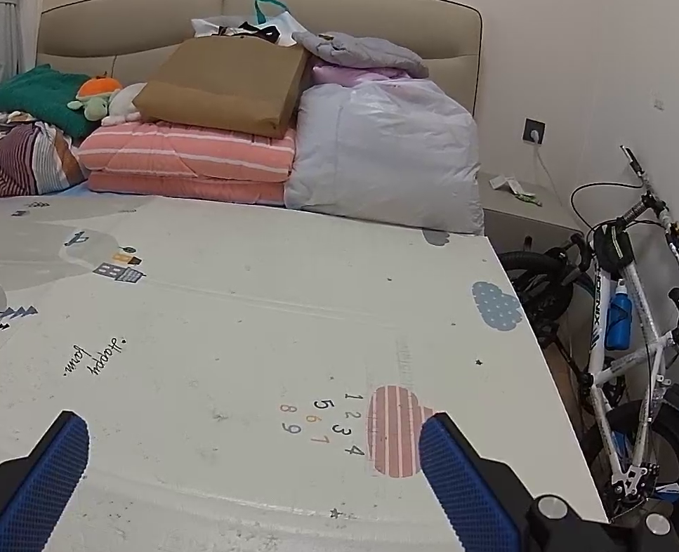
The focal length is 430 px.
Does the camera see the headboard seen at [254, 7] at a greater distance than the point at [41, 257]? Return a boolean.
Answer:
True
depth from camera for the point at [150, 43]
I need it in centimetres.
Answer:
131.7 cm.
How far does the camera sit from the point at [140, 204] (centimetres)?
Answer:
101.4 cm.
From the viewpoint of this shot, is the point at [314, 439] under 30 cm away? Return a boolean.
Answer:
False
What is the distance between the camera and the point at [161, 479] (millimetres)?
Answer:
428 mm.
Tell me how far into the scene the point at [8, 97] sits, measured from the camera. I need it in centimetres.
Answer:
101.3 cm.
